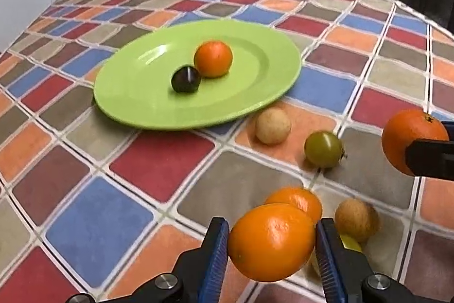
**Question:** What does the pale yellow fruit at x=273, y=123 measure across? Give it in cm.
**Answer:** 2.7

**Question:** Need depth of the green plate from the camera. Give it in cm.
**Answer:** 27.5

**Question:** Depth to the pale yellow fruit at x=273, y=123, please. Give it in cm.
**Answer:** 22.2

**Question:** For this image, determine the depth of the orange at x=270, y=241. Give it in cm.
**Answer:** 10.5

